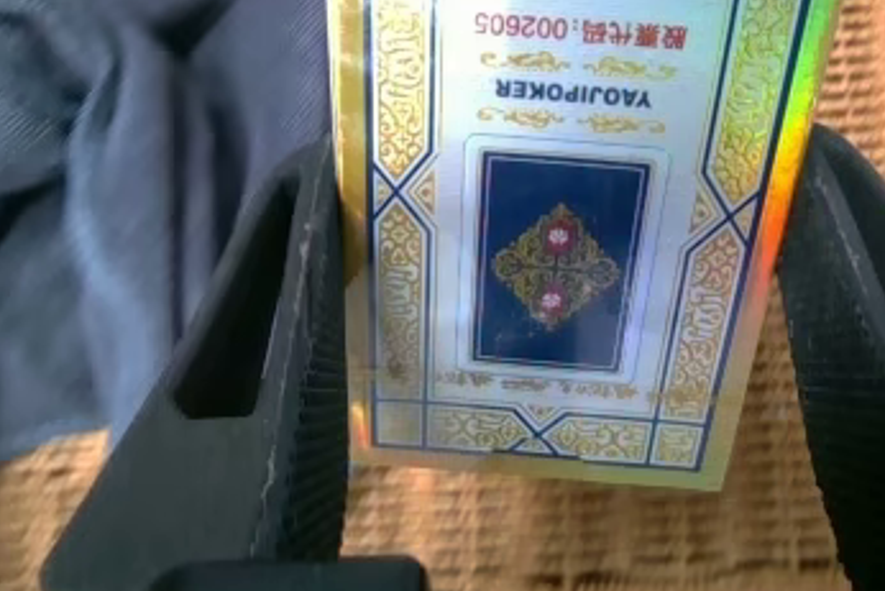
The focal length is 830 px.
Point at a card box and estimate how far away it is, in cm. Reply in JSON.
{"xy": [563, 6], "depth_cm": 9.3}
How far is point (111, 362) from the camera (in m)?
0.20
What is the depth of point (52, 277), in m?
0.20
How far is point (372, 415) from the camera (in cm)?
12.4
